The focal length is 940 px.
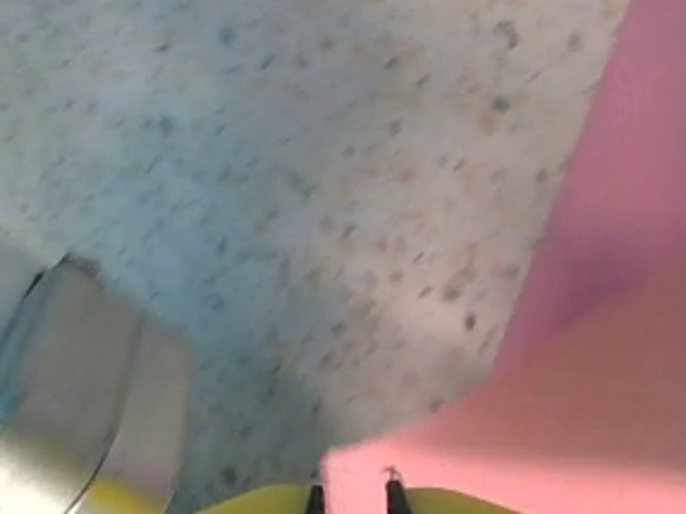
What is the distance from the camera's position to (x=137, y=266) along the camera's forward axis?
8.29 inches

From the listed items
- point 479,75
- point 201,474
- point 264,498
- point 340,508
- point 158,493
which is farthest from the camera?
point 201,474

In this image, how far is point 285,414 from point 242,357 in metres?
0.015

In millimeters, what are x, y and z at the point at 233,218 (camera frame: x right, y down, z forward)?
(-22, -8, 187)

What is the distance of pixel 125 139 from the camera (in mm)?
207

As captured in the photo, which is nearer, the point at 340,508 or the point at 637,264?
the point at 637,264

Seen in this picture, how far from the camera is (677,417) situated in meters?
0.126

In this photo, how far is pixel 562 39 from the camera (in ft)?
0.437

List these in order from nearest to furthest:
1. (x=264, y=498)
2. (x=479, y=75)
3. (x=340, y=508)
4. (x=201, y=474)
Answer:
(x=264, y=498) → (x=479, y=75) → (x=340, y=508) → (x=201, y=474)

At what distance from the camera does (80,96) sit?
216 millimetres

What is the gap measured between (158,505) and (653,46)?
0.088 metres

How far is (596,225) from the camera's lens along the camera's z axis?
0.440 ft

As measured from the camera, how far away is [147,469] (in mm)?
116

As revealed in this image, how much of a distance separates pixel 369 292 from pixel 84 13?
10.0 centimetres

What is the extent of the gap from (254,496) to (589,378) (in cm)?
6.4

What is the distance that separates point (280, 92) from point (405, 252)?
4.0cm

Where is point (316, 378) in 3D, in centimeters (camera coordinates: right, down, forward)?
(-0.5, 2.3, 17.8)

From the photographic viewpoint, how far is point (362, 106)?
0.526 feet

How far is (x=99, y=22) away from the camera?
207 mm

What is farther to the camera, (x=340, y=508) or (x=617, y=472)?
(x=340, y=508)

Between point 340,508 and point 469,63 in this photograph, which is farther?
point 340,508

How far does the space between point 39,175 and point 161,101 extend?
53 mm

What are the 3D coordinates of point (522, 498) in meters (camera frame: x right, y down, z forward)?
(0.027, 0.036, 0.145)
